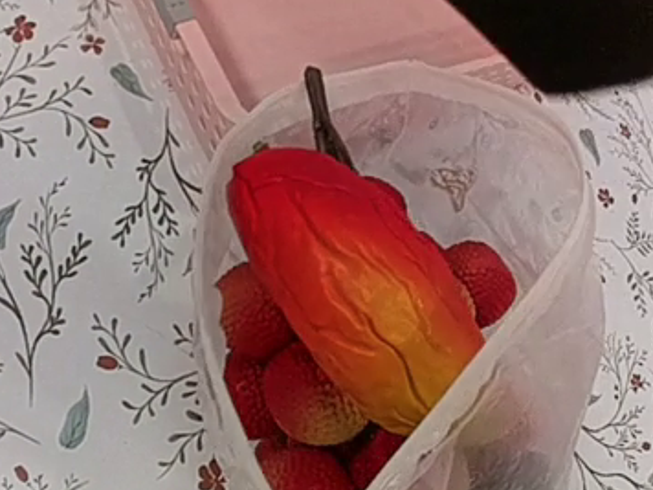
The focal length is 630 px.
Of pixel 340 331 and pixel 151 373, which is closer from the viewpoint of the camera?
pixel 340 331

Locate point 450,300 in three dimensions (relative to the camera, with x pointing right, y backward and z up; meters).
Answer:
(0.034, -0.169, -0.015)

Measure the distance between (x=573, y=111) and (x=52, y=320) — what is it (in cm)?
40.6

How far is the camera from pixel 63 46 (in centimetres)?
33.4

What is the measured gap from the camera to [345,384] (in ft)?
0.549

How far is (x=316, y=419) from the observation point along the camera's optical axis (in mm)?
186

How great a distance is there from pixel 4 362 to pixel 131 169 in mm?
122

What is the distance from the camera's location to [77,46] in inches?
13.24

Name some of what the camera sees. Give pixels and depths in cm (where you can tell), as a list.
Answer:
- bag (527,380)
- pepper (362,289): 16.3 cm

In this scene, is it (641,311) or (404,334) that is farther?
(641,311)

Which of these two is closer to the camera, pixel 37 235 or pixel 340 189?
pixel 340 189

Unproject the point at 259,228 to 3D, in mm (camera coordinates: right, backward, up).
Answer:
(-19, -173, 5)

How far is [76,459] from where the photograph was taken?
26.9cm

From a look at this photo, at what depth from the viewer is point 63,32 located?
0.336 meters

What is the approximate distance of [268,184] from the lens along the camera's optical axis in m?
0.176

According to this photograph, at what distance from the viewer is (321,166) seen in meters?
0.182

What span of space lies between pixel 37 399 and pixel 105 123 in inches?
6.01

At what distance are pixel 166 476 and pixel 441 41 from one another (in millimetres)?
341
